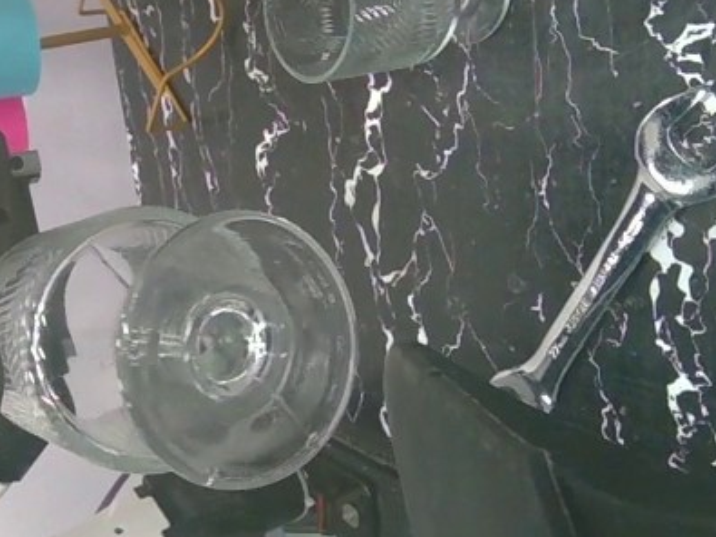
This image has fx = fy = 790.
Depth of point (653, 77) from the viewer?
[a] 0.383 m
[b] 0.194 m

a

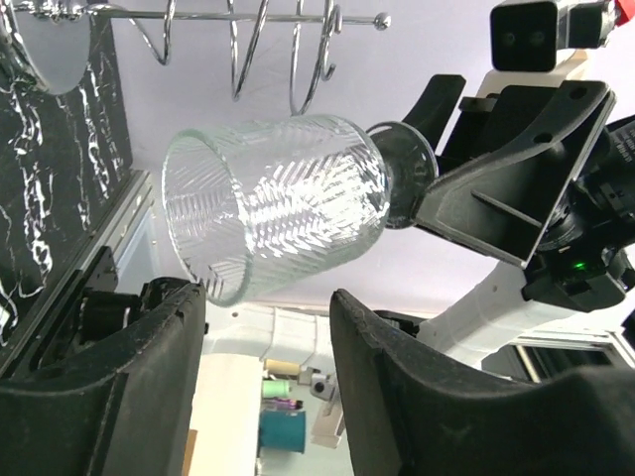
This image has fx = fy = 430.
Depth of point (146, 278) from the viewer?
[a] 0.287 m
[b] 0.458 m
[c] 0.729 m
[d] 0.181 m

c

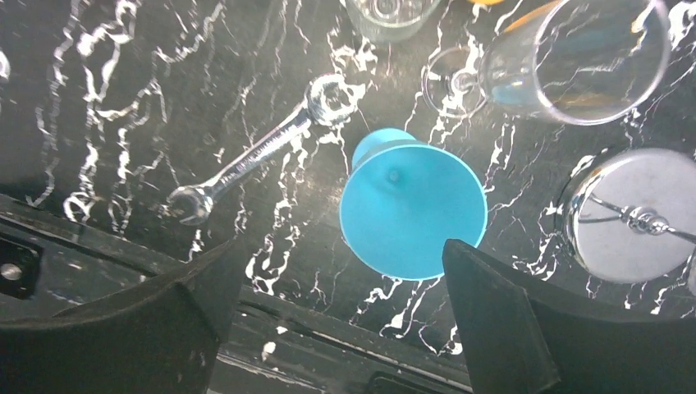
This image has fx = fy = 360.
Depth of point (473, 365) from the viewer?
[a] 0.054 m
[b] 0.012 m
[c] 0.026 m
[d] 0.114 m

d

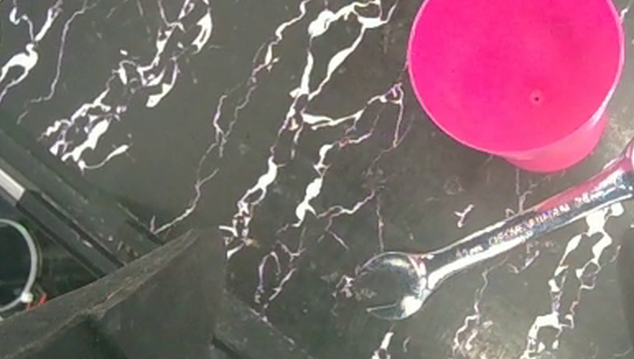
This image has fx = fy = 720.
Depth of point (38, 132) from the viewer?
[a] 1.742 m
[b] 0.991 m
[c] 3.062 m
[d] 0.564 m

d

